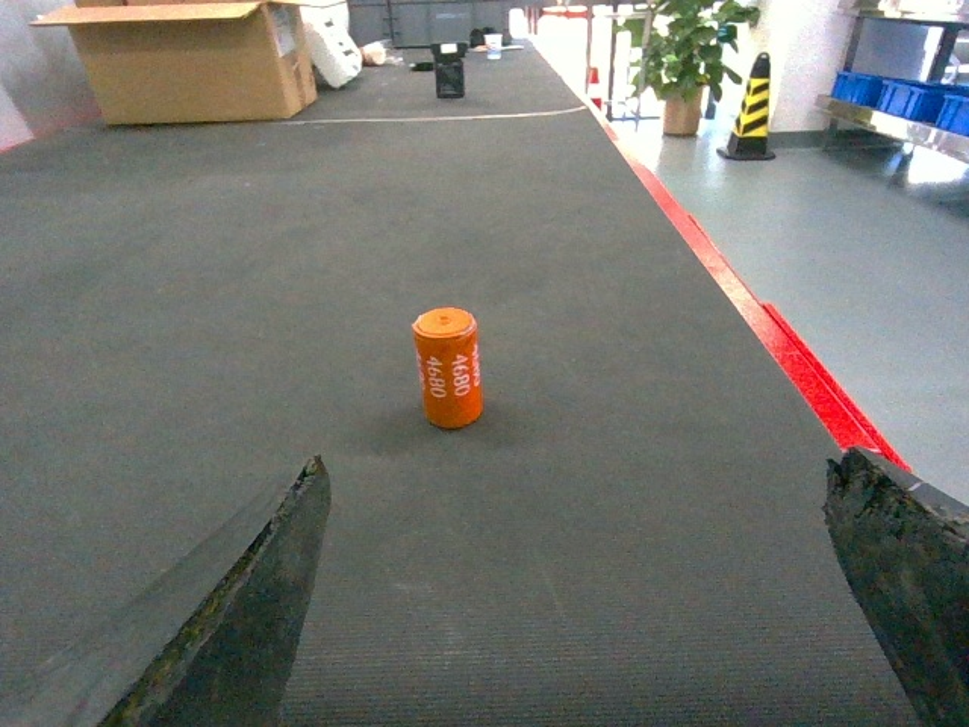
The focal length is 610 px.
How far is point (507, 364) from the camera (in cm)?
51.7
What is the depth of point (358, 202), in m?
0.916
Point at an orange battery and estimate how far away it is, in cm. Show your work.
Pixel: (445, 367)
Opposite edges: (443, 308), (453, 429)
Apparent size = sqrt((453 - 443)**2 + (429 - 308)**2) = 121 px
Physical size ~ 8.8 cm
Depth = focal length * physical size / apparent size = 610 * 8.8 / 121 = 44.4 cm
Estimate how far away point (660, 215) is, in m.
0.823
